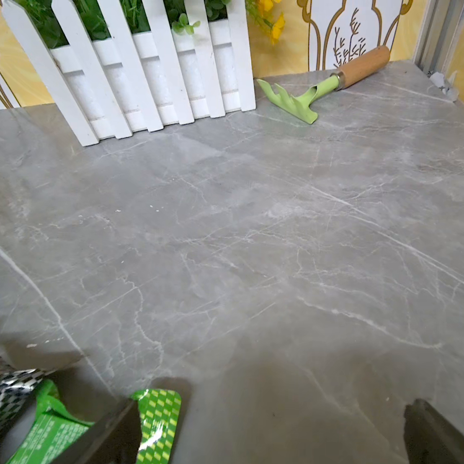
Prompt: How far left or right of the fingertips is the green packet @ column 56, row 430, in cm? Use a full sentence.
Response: Measured left/right from the fingertips, the green packet @ column 56, row 430 sits 10.0 centimeters left.

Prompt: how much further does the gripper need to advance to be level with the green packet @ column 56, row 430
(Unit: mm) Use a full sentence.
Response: For the fingertips to be even with the green packet @ column 56, row 430, the arm must advance 21 millimeters.

